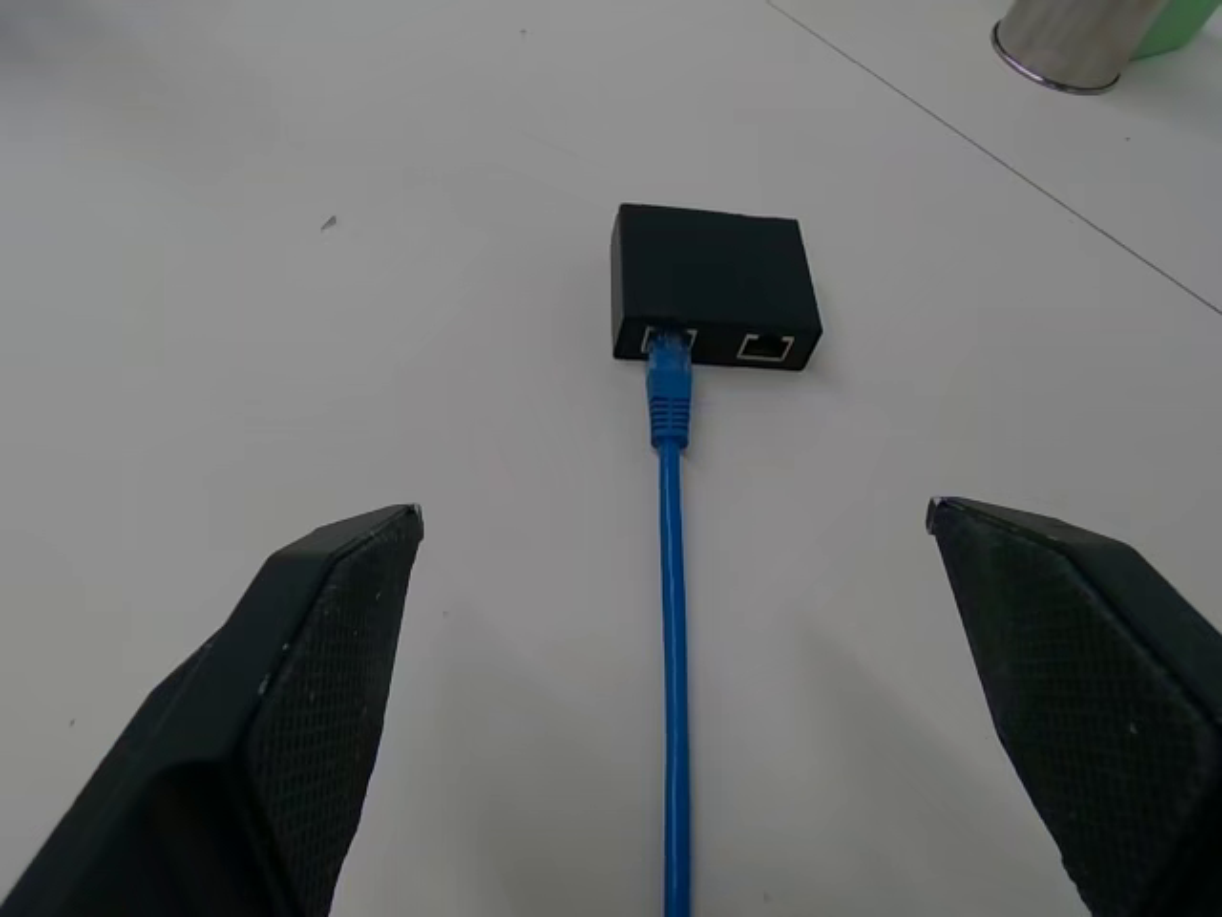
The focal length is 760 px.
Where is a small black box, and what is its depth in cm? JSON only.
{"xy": [722, 277], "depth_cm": 20.8}
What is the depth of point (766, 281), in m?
0.21
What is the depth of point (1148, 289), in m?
0.27
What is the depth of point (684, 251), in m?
0.21
